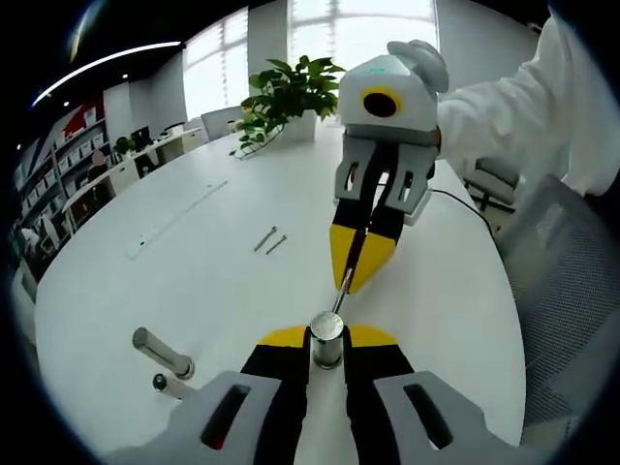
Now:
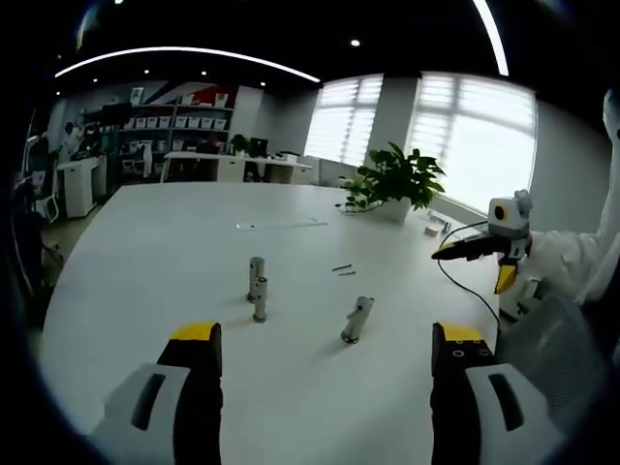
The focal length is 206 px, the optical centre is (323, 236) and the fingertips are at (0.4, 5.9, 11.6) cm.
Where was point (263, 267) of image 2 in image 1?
[152, 340]
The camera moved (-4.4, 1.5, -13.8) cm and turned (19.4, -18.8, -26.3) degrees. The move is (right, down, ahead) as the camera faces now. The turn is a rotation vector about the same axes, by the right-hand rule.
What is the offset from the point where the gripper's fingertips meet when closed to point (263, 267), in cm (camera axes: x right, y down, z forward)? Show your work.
Same point in image 1: (152, 340)
Lens distortion: too large to triangulate
Depth ≈ 25.5 cm
Right of the camera ≈ -7.8 cm
Down from the camera ≈ 4.0 cm
Offset = (right, down, depth) - fingertips = (-7.8, 4.0, 25.5) - (0.4, 5.9, 11.6) = (-8.2, -1.9, 13.9) cm
Would closing now pinch that exact spot? no
